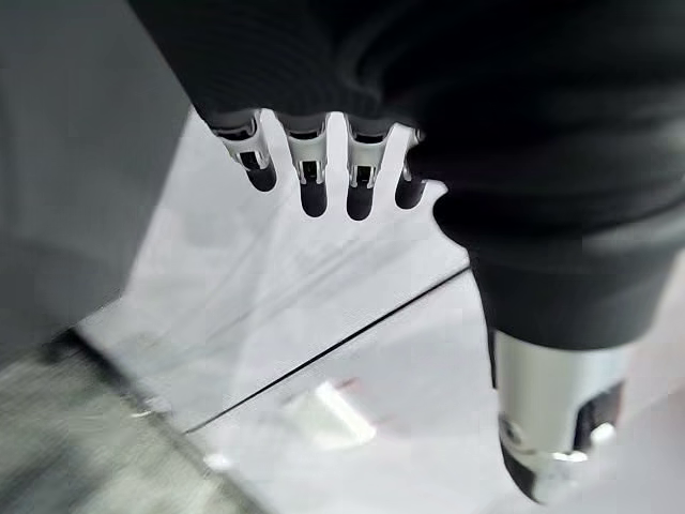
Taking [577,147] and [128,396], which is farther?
[128,396]

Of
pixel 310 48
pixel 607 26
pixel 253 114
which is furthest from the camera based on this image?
pixel 253 114

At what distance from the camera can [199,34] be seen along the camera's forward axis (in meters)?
0.066

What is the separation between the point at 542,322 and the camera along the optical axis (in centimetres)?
7.4

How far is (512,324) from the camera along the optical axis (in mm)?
80

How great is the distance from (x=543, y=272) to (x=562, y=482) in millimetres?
68

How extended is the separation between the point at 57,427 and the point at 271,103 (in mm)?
722

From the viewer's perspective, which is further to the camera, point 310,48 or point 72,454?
point 72,454

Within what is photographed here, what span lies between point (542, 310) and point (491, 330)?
19 millimetres

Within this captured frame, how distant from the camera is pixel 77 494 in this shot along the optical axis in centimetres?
52.3

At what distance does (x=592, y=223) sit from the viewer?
0.191ft

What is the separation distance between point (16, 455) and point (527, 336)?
745mm

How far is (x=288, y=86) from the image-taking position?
0.075 meters

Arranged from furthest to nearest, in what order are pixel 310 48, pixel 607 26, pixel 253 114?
1. pixel 253 114
2. pixel 310 48
3. pixel 607 26

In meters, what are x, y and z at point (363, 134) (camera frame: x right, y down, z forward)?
(0.005, -0.055, 0.130)

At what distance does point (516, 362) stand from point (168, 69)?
0.790 ft

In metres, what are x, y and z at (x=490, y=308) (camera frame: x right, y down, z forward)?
(0.036, 0.008, 0.086)

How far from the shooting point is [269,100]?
0.081 metres

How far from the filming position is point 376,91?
2.77 inches

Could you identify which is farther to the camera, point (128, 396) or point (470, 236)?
point (128, 396)

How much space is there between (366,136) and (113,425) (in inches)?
27.86

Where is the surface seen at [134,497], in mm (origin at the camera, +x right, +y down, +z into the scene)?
(-362, 371, 563)

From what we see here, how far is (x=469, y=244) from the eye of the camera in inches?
3.01
